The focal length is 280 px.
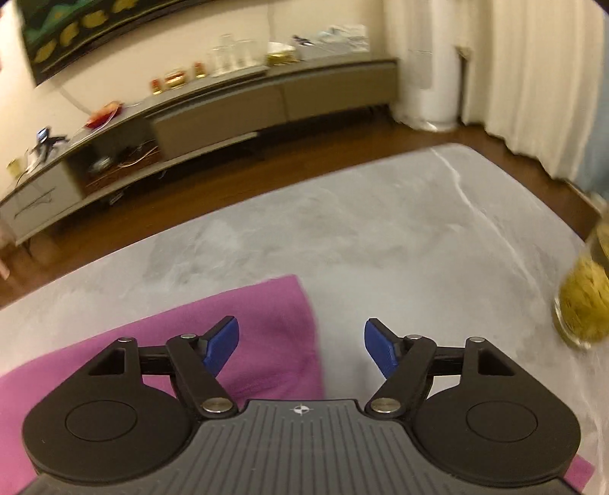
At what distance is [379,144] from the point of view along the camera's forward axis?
1.217m

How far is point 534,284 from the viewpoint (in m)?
0.153

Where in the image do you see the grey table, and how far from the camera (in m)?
(380, 228), 0.216 m

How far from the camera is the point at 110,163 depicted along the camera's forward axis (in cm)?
109.3

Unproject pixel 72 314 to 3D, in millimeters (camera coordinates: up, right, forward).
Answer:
(-54, -215, 199)

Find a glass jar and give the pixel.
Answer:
(582,300)

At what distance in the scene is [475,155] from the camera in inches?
10.91

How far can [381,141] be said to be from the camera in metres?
1.241

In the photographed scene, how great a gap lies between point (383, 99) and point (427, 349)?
1.344 m

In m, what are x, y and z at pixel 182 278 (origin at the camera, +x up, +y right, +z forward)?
(-0.017, -0.094, 0.210)

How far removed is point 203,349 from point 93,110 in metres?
1.615

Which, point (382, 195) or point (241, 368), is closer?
point (241, 368)

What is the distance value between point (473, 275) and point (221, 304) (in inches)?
6.82

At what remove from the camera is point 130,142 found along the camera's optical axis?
1.162m

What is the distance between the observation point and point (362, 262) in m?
0.195

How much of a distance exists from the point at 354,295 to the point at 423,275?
4.9 centimetres

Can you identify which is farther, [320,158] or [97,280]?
[320,158]

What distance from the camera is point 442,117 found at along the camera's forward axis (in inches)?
46.85

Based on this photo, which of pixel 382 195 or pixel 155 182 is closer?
pixel 382 195

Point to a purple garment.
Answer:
(266, 324)
